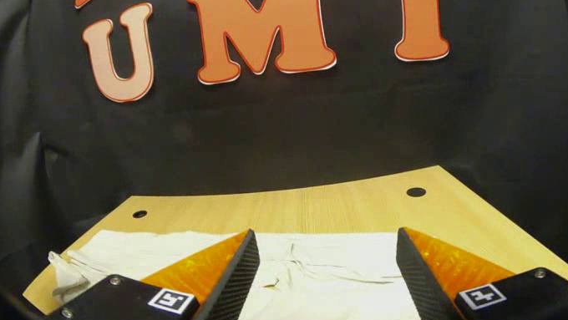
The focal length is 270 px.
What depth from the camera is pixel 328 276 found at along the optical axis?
444 mm

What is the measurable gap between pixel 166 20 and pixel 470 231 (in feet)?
3.083

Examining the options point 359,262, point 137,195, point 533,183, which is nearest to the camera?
point 359,262

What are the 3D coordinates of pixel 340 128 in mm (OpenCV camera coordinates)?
(152, -96, 707)

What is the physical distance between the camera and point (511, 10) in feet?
1.516

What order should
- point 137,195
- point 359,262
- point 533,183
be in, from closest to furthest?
point 359,262
point 533,183
point 137,195

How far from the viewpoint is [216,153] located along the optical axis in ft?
2.497

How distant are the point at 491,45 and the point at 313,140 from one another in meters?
0.645

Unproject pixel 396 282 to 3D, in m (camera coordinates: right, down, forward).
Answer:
(0.179, 0.249, 0.388)

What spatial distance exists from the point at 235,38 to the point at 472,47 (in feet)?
2.179

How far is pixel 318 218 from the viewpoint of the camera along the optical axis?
657mm

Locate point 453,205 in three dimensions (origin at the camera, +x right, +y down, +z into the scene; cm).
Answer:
(42.5, 15.1, 58.4)

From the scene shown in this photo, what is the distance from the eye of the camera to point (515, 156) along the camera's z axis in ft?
2.047

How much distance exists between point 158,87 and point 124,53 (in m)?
0.164

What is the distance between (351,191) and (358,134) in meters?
0.195

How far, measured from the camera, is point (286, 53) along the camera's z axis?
596mm

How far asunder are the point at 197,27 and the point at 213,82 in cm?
16.7

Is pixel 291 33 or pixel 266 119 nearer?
pixel 291 33

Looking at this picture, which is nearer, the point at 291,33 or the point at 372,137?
the point at 291,33

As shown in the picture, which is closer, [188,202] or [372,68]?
[372,68]

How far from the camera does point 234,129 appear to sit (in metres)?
0.718

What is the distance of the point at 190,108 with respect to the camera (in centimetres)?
69.3

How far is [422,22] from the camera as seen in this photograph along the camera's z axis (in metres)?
0.536
